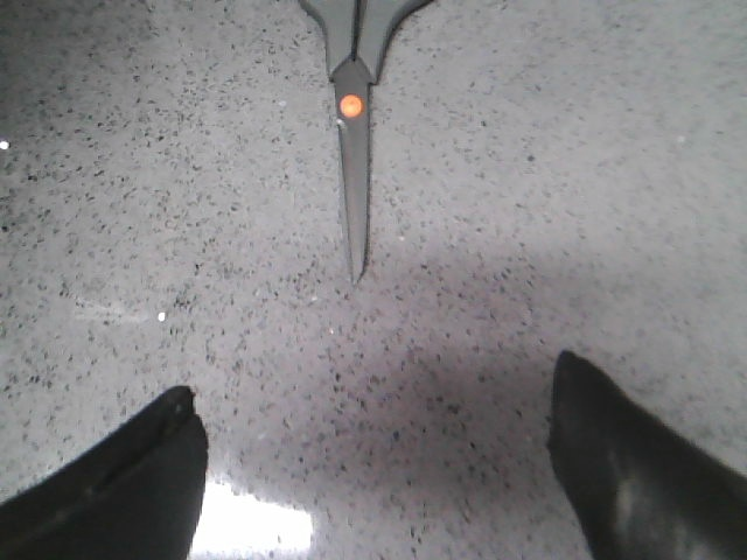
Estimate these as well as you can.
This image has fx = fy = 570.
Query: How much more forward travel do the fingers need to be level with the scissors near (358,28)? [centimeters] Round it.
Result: 20 cm
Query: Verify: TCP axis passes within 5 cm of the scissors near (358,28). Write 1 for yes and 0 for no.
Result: 0
